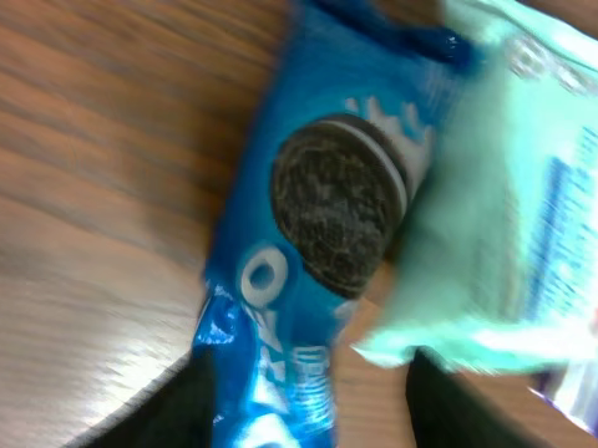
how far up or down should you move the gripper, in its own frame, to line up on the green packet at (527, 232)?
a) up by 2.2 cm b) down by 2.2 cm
a
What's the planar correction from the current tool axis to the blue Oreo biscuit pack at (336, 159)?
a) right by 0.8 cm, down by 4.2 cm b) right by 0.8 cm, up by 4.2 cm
b
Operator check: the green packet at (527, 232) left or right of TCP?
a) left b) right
b
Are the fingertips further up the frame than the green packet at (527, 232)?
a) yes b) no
b
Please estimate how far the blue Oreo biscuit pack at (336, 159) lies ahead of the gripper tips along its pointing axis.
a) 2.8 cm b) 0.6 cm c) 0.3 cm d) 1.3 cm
a
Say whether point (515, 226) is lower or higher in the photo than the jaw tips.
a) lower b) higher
b
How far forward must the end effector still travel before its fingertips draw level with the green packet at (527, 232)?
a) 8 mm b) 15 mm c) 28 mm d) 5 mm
c
